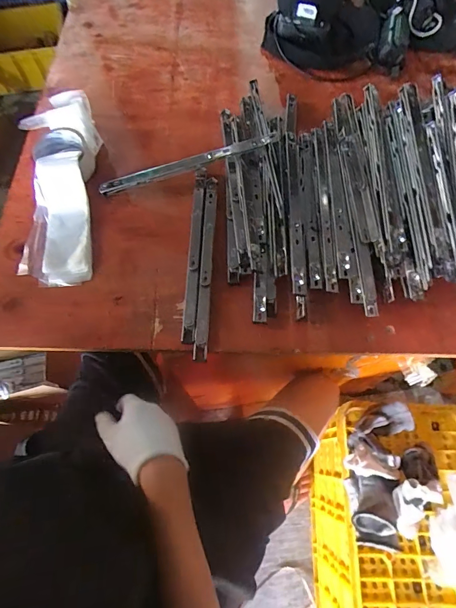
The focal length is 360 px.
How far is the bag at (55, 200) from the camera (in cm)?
57.7
